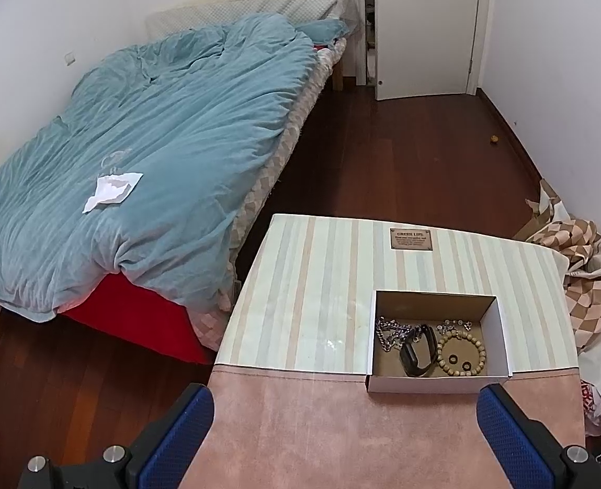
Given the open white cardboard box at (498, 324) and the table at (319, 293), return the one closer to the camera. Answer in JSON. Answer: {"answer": "open white cardboard box"}
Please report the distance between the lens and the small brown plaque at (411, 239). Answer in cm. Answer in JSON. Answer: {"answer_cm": 55.4}
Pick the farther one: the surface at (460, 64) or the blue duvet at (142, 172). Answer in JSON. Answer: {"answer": "surface at (460, 64)"}
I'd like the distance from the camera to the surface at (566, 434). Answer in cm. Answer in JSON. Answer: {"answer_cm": 27.5}
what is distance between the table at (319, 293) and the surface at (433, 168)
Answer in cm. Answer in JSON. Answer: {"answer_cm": 119.6}
